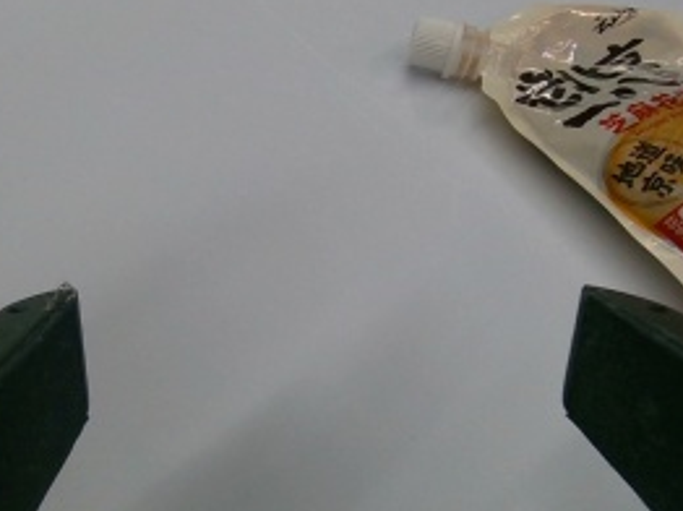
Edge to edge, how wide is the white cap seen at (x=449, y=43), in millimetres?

26

